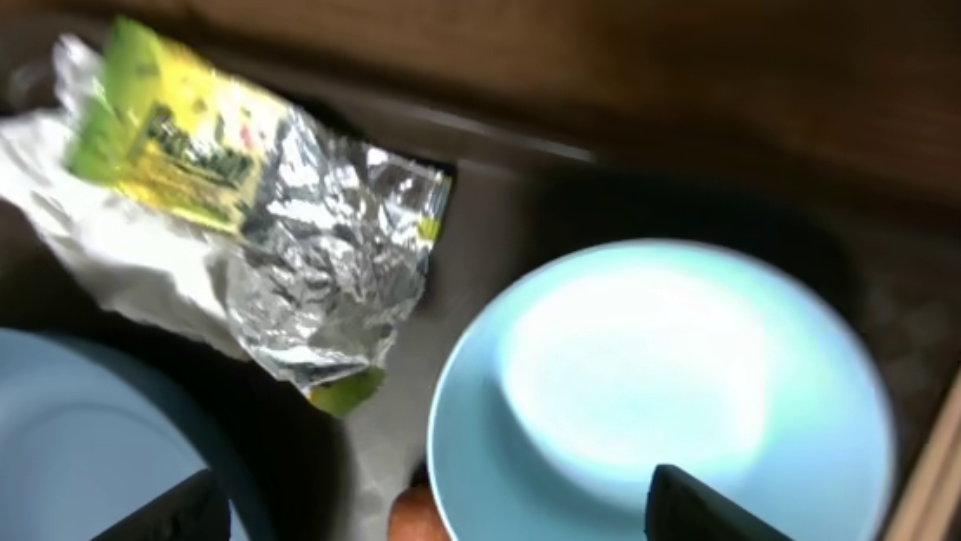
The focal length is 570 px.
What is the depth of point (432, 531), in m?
0.19
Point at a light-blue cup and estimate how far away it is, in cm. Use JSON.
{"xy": [665, 425], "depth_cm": 18.8}
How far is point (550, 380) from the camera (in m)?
0.19
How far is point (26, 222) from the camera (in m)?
0.23
